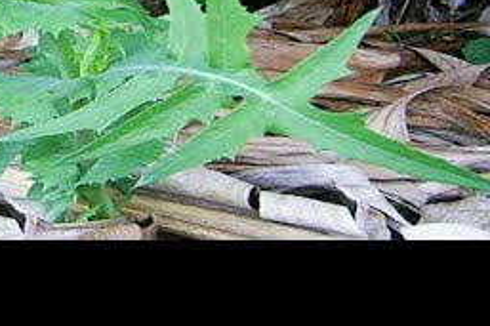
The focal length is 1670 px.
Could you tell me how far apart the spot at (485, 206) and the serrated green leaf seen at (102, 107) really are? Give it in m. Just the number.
0.131

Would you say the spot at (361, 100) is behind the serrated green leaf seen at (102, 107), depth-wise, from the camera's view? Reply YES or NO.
YES.

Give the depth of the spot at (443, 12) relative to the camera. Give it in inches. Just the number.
22.5

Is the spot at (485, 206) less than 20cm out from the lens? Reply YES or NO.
NO.

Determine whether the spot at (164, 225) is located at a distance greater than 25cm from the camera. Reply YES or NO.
YES.

